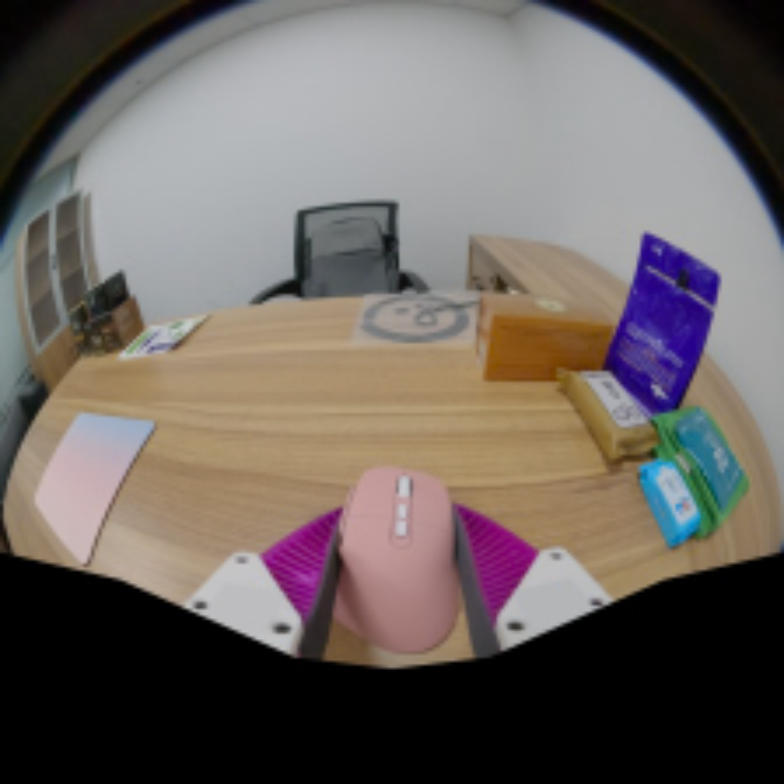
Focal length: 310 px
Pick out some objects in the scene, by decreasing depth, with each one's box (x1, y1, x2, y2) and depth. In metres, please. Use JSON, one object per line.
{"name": "black office chair", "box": [252, 203, 427, 304], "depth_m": 1.009}
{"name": "colorful paper card", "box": [119, 315, 206, 360], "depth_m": 0.473}
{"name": "transparent sheet", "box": [354, 290, 480, 343], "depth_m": 0.444}
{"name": "wooden box", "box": [476, 294, 616, 382], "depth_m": 0.282}
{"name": "brown snack package", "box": [556, 368, 658, 462], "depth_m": 0.197}

